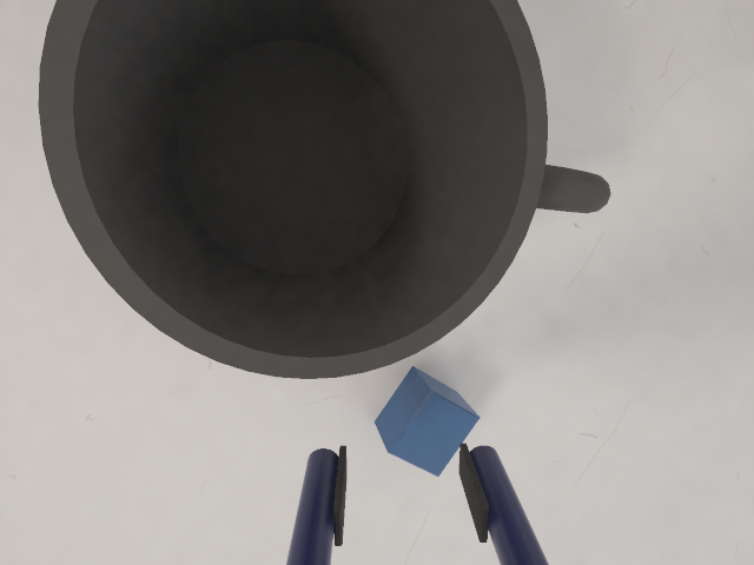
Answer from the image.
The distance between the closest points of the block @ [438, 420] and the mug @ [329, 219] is 48 mm.
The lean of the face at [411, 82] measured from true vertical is 1°.
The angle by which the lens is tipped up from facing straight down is 19°.
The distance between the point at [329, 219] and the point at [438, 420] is 86 mm.
